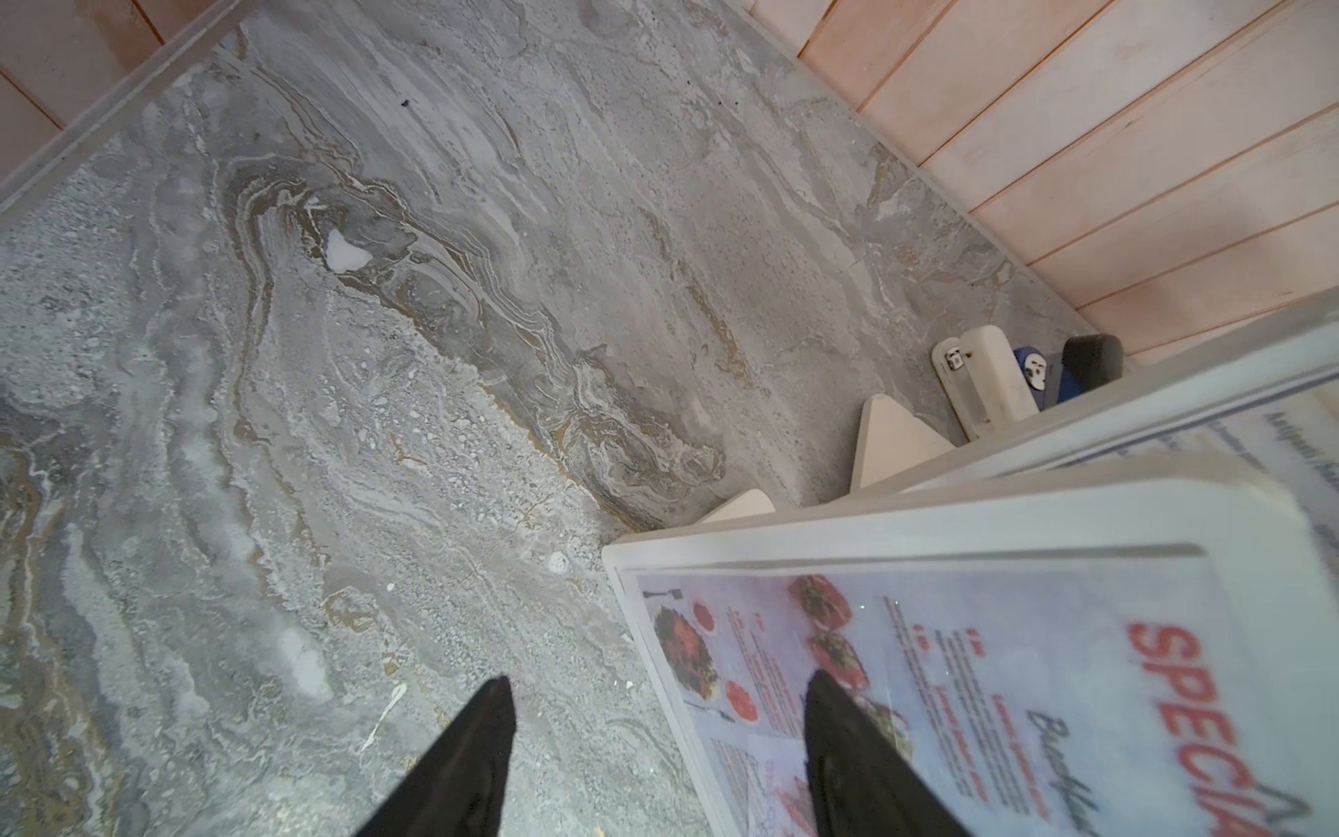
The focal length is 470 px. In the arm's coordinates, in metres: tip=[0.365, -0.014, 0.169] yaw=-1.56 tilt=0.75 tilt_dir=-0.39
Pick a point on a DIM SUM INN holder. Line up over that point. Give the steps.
DIM SUM INN holder: pixel (1197, 745)
Going straight down, the gripper lands at: (555, 598)
Offset right in the image ≈ 0.070 m
Offset up in the image ≈ -0.001 m
Image right, in the arm's axes = (cos(yaw), sin(yaw)) = (cos(-1.56), sin(-1.56)) = (0.011, -1.000)
Image up, in the arm's axes = (-sin(yaw), cos(yaw)) = (1.000, 0.011)
Move = offset right · image right + offset up · image up = 0.070 · (0.011, -1.000) + (-0.001) · (1.000, 0.011) = (0.000, -0.070) m
New position = tip + move = (0.365, -0.014) + (0.000, -0.070) = (0.365, -0.084) m
Length of the move = √(0.000² + (-0.070)²) = 0.070 m
Already lined up (within 0.02 m)? 0.070 ≥ 0.02, so no
